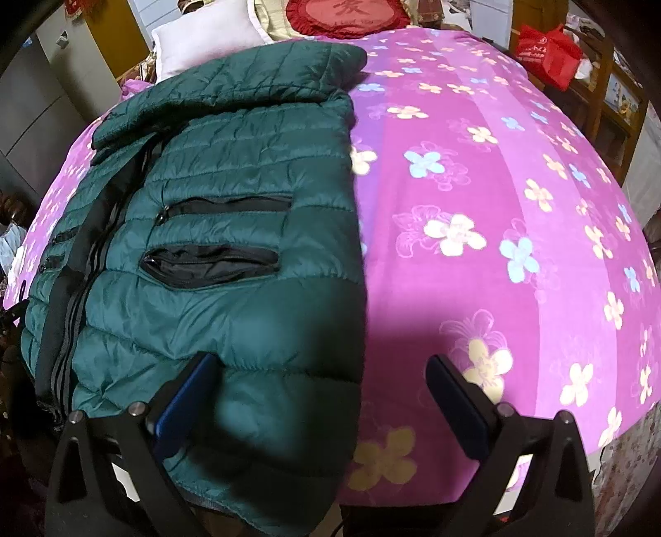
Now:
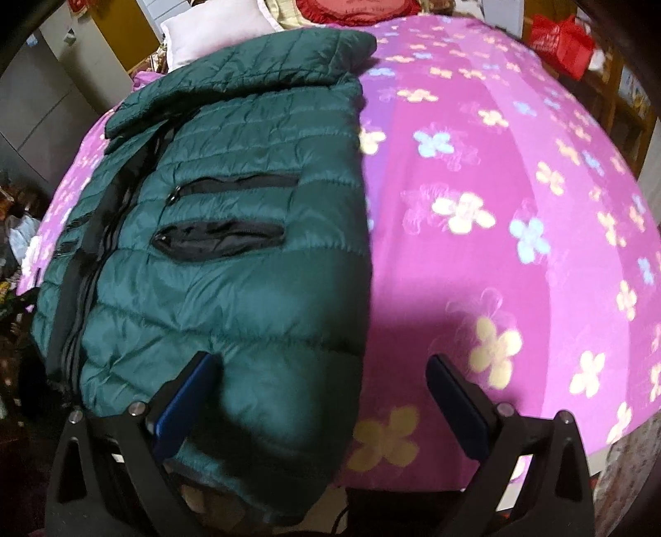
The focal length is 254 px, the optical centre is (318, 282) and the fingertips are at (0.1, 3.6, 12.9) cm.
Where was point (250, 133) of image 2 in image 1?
[241, 151]
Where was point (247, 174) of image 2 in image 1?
[238, 196]
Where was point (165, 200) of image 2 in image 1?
[154, 220]
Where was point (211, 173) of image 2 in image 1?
[201, 192]
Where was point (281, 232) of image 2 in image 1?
[275, 259]
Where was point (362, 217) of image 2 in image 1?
[356, 241]
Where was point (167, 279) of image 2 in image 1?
[158, 304]
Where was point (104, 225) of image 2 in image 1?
[91, 242]
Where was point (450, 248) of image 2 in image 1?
[442, 271]
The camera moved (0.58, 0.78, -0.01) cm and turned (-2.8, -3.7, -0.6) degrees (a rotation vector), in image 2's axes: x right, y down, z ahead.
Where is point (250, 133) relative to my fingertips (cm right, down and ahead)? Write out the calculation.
Match in image 1: (241, 151)
Lens distortion: too large to triangulate
Estimated depth ≈ 18.6 cm
Right of the camera ≈ -5.9 cm
Down from the camera ≈ -12.9 cm
From the fingertips = (right, down, depth) − fingertips = (-5.9, -12.9, 18.6) − (0.1, 3.6, 12.9) = (-6.0, -16.5, 5.7) cm
Between the fingers? no
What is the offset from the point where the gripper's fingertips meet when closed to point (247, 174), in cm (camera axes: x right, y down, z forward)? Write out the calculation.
Match in image 1: (238, 196)
Lens distortion: small
Corrected for the turn = (238, 196) rotated by (2.8, 3.7, 0.6) degrees = (255, 183)
Disparity in y = 183 − 174 = 9 px, too small to triangulate
Estimated depth ≈ 16.1 cm
Right of the camera ≈ -5.0 cm
Down from the camera ≈ -7.5 cm
From the fingertips = (right, down, depth) − fingertips = (-5.0, -7.5, 16.1) − (0.1, 3.6, 12.9) = (-5.1, -11.1, 3.2) cm
Between the fingers? no
